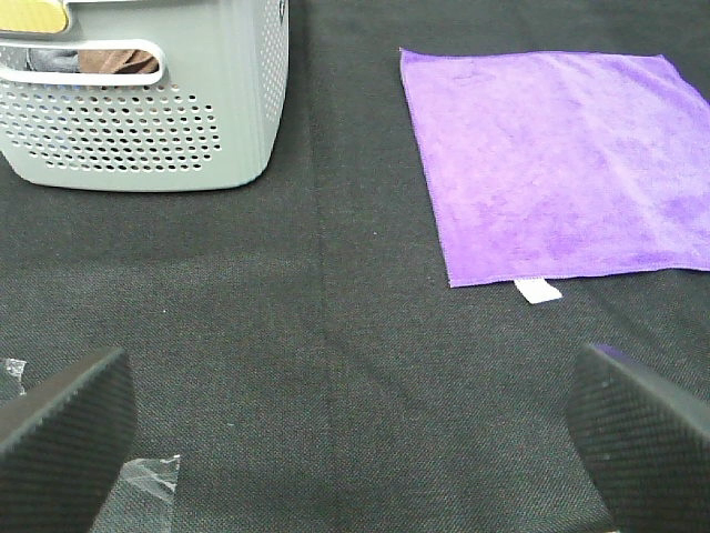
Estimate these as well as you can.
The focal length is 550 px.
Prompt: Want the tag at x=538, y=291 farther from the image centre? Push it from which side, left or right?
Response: left

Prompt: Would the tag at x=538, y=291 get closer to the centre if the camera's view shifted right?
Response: yes

